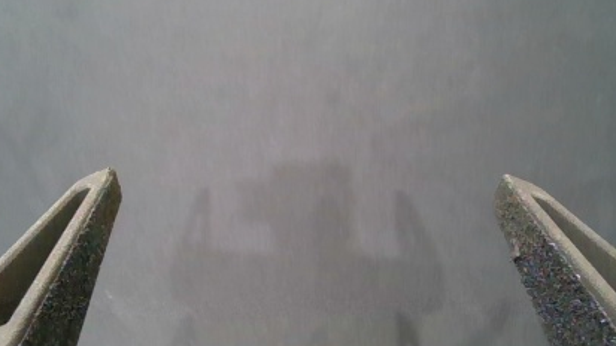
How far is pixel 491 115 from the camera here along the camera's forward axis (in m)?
0.282

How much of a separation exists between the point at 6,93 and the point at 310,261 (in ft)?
0.693

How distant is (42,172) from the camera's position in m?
0.262

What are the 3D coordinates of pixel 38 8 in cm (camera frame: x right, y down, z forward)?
(-17.8, -10.9, 31.0)

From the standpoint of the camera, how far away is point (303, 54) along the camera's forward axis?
29.8 cm

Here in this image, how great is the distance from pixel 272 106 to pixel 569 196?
0.165 metres

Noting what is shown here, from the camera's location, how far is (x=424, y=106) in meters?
0.284

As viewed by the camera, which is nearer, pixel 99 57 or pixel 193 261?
pixel 193 261

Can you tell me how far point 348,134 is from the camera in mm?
275

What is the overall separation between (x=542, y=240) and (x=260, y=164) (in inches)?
7.04

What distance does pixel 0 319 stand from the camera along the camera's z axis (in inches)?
3.02

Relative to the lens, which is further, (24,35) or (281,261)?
(24,35)

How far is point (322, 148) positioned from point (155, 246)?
105mm

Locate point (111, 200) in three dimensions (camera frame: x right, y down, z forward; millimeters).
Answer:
(-48, 7, 113)

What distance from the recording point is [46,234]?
9.2 centimetres

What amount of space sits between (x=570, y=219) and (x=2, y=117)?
0.295 m

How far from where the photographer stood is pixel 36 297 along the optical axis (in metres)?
0.076

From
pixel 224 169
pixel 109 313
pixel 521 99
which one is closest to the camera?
pixel 109 313

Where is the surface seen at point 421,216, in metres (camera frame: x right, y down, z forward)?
(0.058, 0.023, 0.256)

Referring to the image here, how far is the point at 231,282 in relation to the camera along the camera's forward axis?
0.239 meters

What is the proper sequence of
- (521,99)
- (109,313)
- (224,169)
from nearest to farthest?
(109,313), (224,169), (521,99)

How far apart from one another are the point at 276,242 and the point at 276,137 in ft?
0.200

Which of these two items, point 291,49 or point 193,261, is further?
point 291,49
